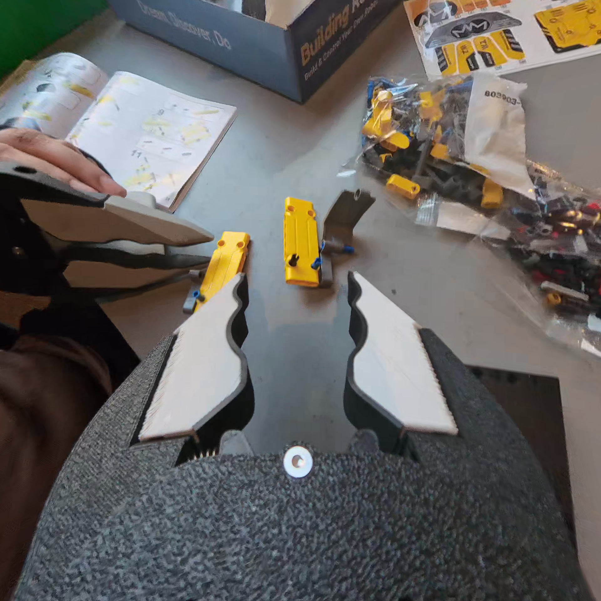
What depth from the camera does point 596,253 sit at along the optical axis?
15.0 cm

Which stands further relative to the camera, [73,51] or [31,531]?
[73,51]

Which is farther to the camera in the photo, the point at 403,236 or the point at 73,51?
the point at 73,51

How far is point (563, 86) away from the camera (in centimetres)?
19.9

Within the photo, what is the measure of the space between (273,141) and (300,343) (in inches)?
7.46

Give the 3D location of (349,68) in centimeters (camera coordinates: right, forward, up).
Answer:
(4.8, 24.5, 22.6)

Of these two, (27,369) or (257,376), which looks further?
(27,369)

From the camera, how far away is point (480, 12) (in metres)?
0.235

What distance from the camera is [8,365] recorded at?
0.755 feet

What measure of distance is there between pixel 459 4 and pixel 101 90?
39.0 cm

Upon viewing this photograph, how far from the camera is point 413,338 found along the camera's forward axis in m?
0.090

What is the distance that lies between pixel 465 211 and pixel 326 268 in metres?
0.105

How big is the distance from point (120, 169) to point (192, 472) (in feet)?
1.001

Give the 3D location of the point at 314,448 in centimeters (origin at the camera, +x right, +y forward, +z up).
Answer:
(0.8, 15.3, -8.9)

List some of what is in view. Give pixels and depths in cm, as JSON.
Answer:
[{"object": "black perforated block", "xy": [520, 400], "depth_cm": 12.4}, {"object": "sticker sheet", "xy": [487, 32], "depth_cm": 22.7}, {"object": "blue box", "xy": [260, 42], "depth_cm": 21.4}, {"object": "open booklet", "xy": [156, 136], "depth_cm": 25.9}]

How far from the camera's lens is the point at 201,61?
0.286 m

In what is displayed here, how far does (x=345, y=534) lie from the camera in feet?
0.138

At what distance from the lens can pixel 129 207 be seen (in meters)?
0.158
